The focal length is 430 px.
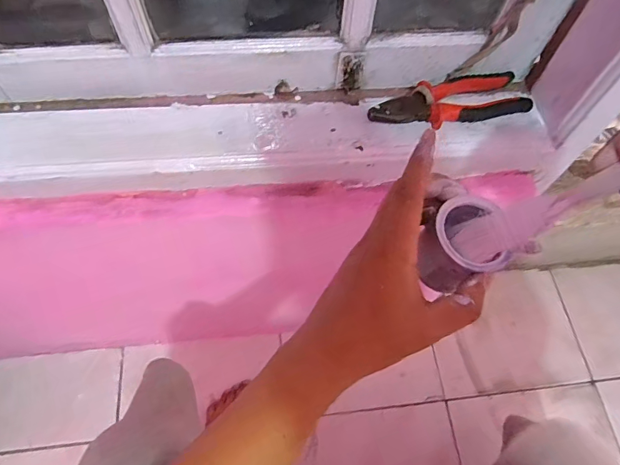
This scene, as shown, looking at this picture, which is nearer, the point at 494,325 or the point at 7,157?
the point at 7,157

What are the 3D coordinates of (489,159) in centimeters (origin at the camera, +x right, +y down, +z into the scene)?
(19.5, -8.0, 46.5)

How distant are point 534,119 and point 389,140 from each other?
0.162 metres

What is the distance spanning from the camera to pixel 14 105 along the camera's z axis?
456 millimetres

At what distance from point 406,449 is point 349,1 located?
75.1 centimetres

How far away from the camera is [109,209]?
451 millimetres

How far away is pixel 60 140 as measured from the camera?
1.435 feet

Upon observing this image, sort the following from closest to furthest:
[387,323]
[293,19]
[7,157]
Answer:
[387,323]
[7,157]
[293,19]

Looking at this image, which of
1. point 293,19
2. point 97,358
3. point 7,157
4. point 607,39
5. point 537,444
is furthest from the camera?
point 97,358

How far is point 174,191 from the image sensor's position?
445 millimetres

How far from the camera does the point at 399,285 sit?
260mm

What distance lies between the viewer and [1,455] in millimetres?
775

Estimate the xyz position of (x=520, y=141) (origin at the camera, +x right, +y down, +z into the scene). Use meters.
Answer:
(0.227, -0.098, 0.461)

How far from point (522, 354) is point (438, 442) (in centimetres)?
25.1

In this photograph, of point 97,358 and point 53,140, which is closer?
point 53,140

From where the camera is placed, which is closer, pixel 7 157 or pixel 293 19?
pixel 7 157

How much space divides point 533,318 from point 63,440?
37.54 inches

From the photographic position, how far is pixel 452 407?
812 mm

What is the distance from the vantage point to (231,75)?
1.493 ft

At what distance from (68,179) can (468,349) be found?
760mm

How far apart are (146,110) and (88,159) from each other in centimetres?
7.7

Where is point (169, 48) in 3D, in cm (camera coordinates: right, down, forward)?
(-13.7, -17.9, 42.1)

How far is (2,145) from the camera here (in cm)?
42.8
